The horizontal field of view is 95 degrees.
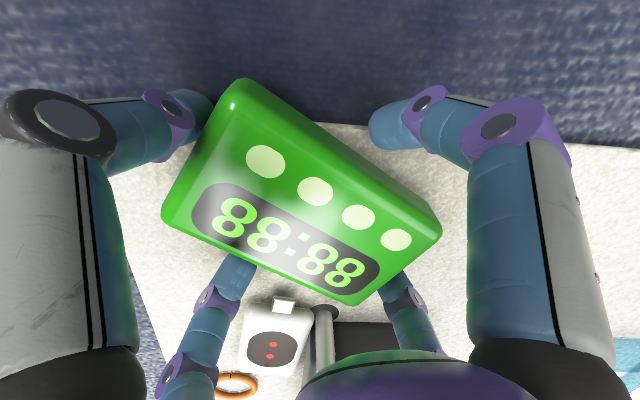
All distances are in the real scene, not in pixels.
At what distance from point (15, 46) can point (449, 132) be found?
189mm

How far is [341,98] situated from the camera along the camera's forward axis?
0.499 feet

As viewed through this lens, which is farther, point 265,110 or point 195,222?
point 195,222

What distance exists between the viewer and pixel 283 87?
14.8cm

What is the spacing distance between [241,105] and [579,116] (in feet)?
0.59

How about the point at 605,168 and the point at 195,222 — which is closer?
the point at 195,222

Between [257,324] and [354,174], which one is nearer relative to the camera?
[354,174]

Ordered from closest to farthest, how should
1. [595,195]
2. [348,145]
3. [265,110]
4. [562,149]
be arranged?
[562,149], [265,110], [348,145], [595,195]

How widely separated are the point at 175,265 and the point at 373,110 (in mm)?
165

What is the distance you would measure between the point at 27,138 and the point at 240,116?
6.3cm

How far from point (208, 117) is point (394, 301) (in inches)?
5.79

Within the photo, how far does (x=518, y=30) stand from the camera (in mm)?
138

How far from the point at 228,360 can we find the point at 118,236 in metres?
0.26

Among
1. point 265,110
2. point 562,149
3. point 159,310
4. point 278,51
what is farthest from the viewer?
point 159,310

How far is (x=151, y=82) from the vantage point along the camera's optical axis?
0.472ft

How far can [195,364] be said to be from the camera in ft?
0.48

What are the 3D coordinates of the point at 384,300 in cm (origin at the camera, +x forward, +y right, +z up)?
(18.8, 4.1, -6.4)

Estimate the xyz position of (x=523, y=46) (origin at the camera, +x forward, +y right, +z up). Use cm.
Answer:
(14.2, 9.8, 7.4)

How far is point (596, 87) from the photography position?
155 millimetres

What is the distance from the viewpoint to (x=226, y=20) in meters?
0.13

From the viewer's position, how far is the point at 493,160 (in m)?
0.07

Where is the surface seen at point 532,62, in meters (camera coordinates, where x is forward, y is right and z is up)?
(0.146, 0.105, 0.068)

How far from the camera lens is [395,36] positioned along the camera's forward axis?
0.14 meters
